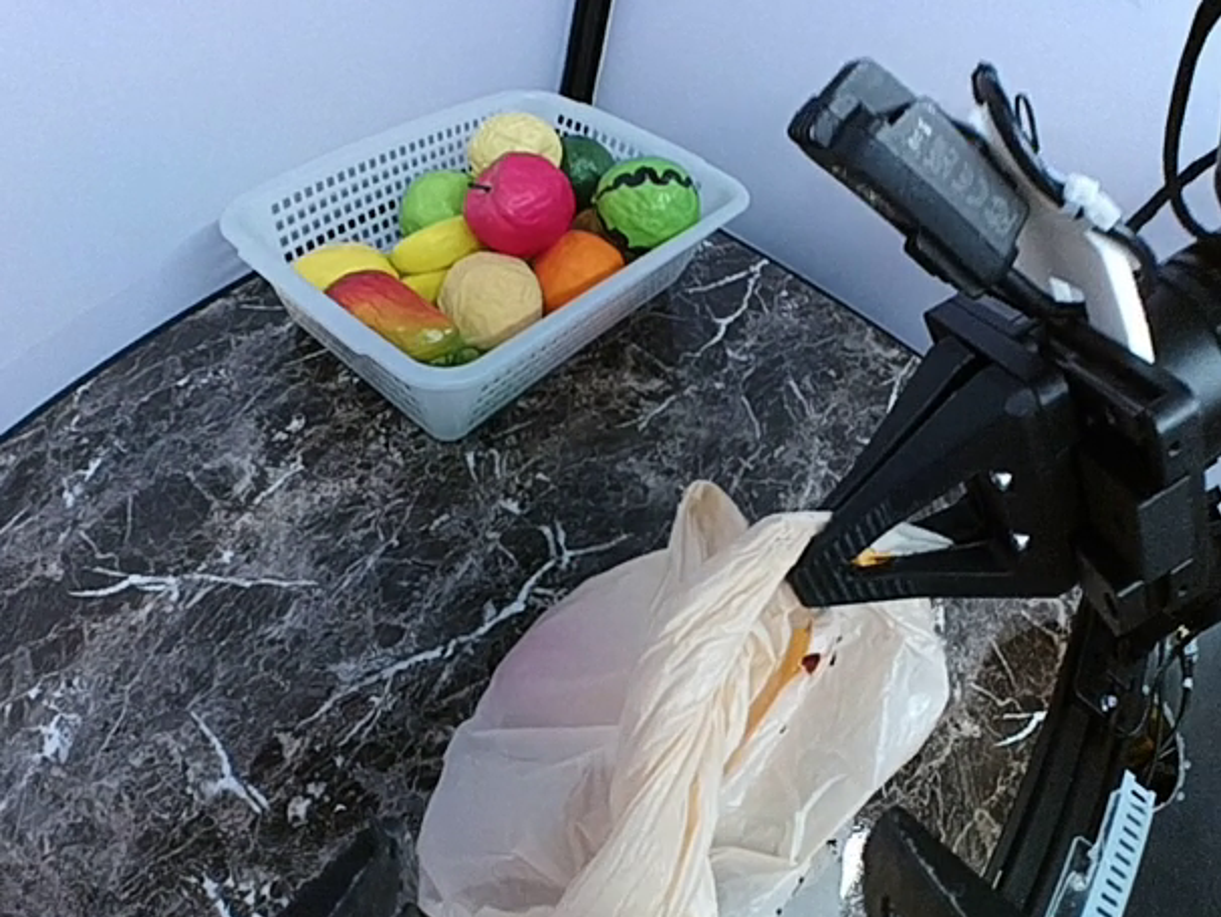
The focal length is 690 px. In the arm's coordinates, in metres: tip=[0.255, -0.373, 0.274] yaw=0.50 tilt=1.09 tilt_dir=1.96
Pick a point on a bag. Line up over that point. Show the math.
Bag: pixel (677, 736)
Where the gripper would land: (587, 887)
Error right in the image ≈ 0.020 m
Error up in the image ≈ 0.036 m
Image right, in the arm's axes = (cos(yaw), sin(yaw)) = (cos(0.50), sin(0.50)) = (0.878, 0.479)
Image up, in the arm's axes = (-sin(yaw), cos(yaw)) = (-0.479, 0.878)
Move = error right · image right + error up · image up = 0.020 · (0.878, 0.479) + 0.036 · (-0.479, 0.878) = (0.000, 0.041) m
New position = tip + move = (0.255, -0.373) + (0.000, 0.041) = (0.255, -0.332) m
Length of the move = √(0.000² + 0.041²) = 0.041 m
Lined up to begin with (within 0.02 m)? 0.041 ≥ 0.02, so no
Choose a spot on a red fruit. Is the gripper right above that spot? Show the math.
Red fruit: pixel (520, 206)
Where the gripper would land: (587, 887)
Error right in the image ≈ -0.046 m
Error up in the image ≈ 0.397 m
Image right, in the arm's axes = (cos(yaw), sin(yaw)) = (cos(0.50), sin(0.50)) = (0.878, 0.479)
Image up, in the arm's axes = (-sin(yaw), cos(yaw)) = (-0.479, 0.878)
Move = error right · image right + error up · image up = -0.046 · (0.878, 0.479) + 0.397 · (-0.479, 0.878) = (-0.231, 0.327) m
New position = tip + move = (0.255, -0.373) + (-0.231, 0.327) = (0.024, -0.046) m
Length of the move = √((-0.231)² + 0.327²) = 0.400 m
Lined up (within 0.02 m)? 0.400 ≥ 0.02, so no
